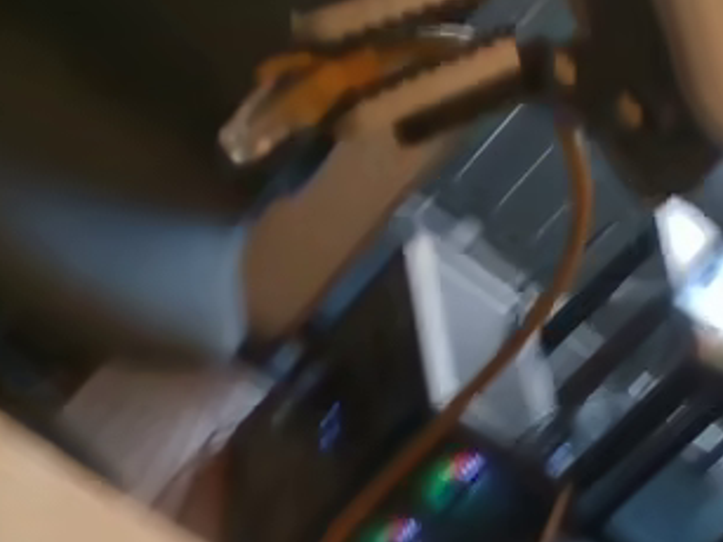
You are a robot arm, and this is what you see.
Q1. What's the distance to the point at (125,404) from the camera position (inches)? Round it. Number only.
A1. 92

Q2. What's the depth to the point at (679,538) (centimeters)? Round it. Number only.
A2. 292

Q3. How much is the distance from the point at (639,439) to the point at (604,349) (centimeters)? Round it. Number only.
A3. 17

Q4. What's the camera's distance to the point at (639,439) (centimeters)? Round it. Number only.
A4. 239

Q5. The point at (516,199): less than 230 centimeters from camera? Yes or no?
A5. No.

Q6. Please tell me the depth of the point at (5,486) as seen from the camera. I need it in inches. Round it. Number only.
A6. 31

